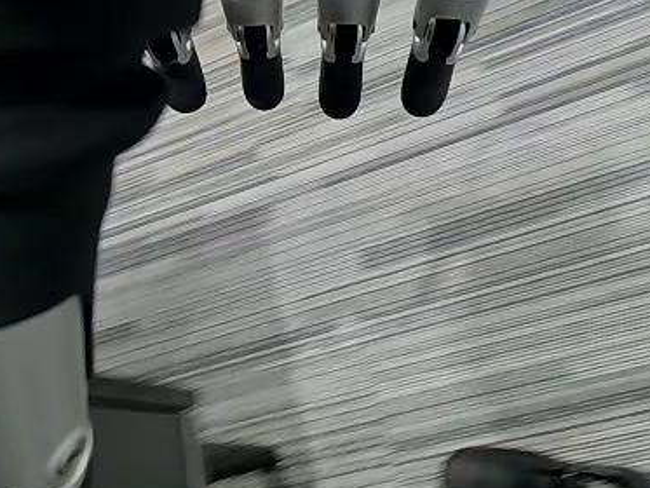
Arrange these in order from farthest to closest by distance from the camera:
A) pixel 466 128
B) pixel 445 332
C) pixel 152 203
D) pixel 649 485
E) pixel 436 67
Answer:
1. pixel 152 203
2. pixel 466 128
3. pixel 445 332
4. pixel 649 485
5. pixel 436 67

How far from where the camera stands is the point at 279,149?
732mm

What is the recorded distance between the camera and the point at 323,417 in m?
0.597

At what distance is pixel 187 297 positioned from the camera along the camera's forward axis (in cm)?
69.7

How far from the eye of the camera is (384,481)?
56.0 cm

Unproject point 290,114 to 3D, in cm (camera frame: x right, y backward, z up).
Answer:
(-4.9, -74.7, 17.7)

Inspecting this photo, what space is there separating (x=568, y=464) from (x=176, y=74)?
1.634 feet

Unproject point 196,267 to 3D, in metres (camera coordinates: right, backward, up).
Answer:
(-0.169, -0.709, -0.031)

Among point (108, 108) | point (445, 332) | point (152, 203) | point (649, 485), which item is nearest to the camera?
point (108, 108)

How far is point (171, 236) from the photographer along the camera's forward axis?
737mm

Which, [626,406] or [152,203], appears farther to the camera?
[152,203]

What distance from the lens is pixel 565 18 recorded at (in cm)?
67.1

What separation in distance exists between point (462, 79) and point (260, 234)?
316 mm

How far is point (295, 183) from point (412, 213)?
0.520ft

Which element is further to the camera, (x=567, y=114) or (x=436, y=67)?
(x=567, y=114)

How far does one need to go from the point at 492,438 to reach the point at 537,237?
210mm

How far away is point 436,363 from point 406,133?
0.919 feet

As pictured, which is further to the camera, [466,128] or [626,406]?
[466,128]

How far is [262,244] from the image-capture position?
692 millimetres

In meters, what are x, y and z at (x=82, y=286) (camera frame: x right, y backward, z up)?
(-0.031, -0.070, -0.006)

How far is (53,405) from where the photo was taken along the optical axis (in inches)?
2.80

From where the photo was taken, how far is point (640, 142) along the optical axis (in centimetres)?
59.8
